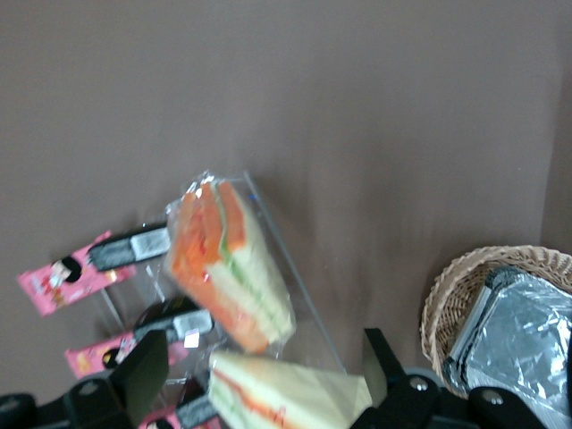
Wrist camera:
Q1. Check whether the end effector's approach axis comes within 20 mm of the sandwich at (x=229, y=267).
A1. No.

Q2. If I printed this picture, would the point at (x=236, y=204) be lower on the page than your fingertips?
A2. No.

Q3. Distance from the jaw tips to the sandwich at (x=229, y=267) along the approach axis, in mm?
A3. About 47 mm.

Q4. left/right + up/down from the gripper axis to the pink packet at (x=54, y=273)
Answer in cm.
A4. Left: 24.8 cm, down: 3.7 cm.

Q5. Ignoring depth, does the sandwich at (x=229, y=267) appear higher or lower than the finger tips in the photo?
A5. Higher.

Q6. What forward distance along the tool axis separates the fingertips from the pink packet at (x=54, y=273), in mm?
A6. About 212 mm.

